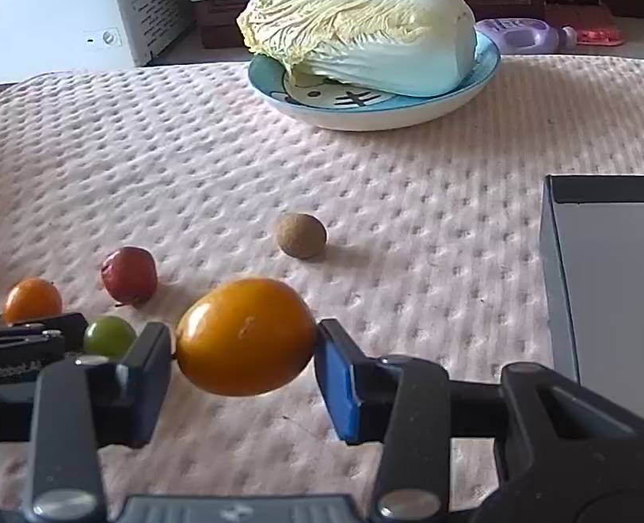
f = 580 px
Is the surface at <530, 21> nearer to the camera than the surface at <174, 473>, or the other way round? The surface at <174, 473>
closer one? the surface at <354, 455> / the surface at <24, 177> The surface at <354, 455>
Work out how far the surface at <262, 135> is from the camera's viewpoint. Approx. 43.0 cm
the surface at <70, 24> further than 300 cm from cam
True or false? False
